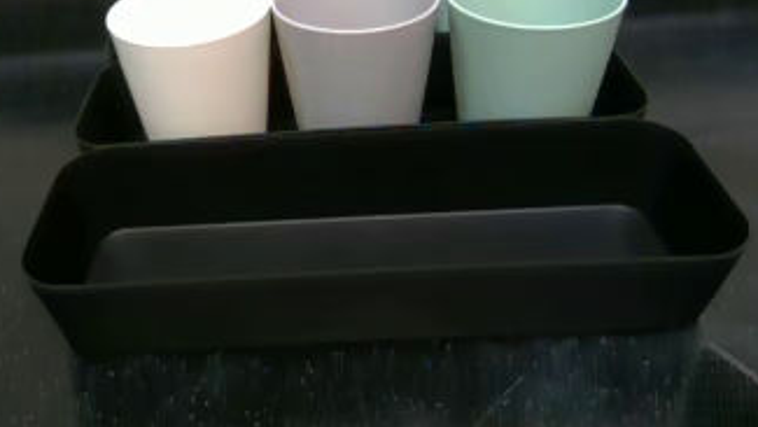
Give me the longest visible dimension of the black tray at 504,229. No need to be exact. 26 centimetres
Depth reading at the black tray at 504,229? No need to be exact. 33 centimetres
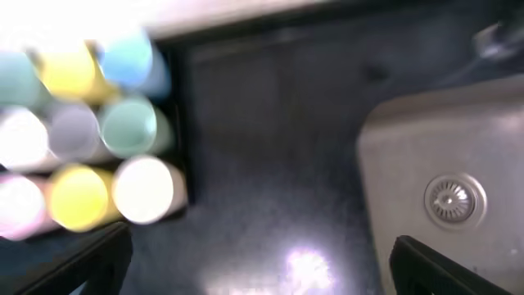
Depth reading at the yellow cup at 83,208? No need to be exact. 33 centimetres
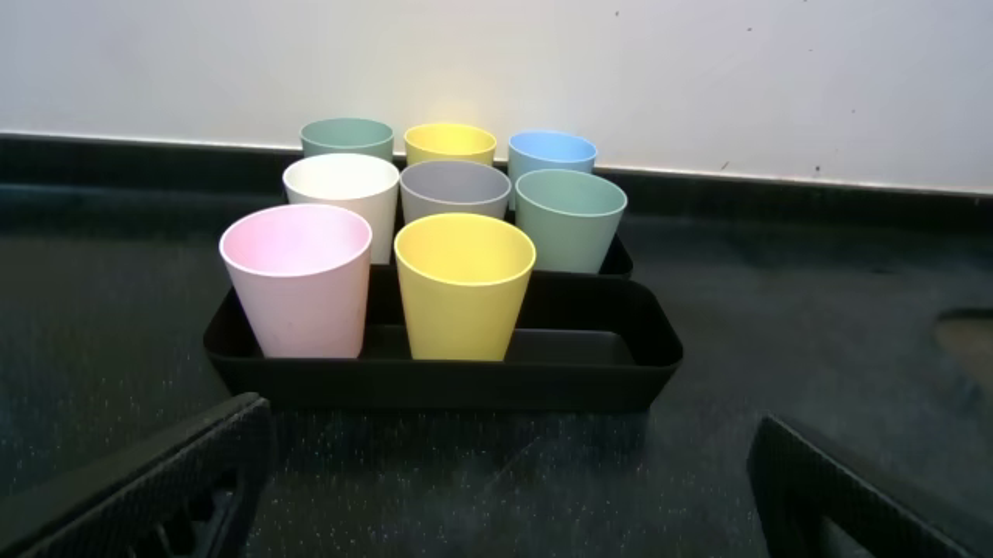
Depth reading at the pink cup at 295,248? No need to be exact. 29 centimetres
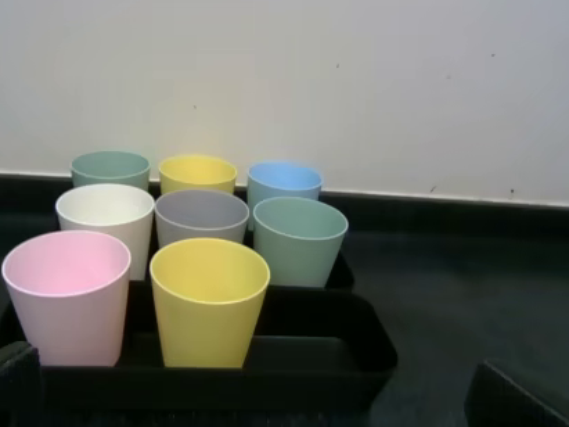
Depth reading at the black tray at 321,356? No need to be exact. 34 centimetres
